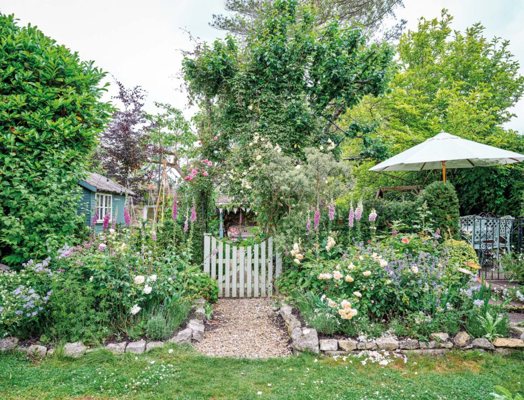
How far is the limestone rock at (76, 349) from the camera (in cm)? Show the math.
Edges: (63, 348), (86, 348)
Actual span: about 22.3 cm
Span in pixels = 86 - 63 = 23 px
Focal length: about 300 px
Depth = focal length * actual span / span in pixels = 300 * 22.3 / 23 = 290.9 cm
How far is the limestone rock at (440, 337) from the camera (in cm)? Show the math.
Edges: (429, 336), (449, 336)
Actual span: about 19.9 cm
Span in pixels = 449 - 429 = 20 px
Depth = focal length * actual span / span in pixels = 300 * 19.9 / 20 = 298.5 cm
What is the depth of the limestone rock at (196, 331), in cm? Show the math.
Edges: (196, 318), (196, 341)
Actual span: about 26.3 cm
Span in pixels = 341 - 318 = 23 px
Depth = focal length * actual span / span in pixels = 300 * 26.3 / 23 = 343.0 cm
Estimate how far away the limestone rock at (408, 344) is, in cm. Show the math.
Edges: (398, 344), (419, 344)
Actual span: about 20.5 cm
Span in pixels = 419 - 398 = 21 px
Depth = focal length * actual span / span in pixels = 300 * 20.5 / 21 = 292.9 cm
